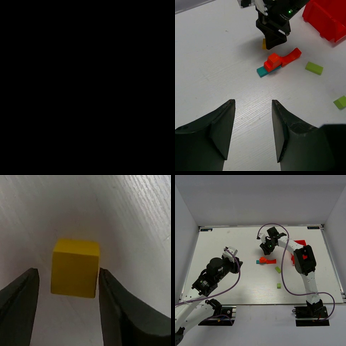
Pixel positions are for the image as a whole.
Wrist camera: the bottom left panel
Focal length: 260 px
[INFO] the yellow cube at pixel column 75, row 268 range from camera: 139 mm
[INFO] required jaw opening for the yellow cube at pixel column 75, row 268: 25 mm
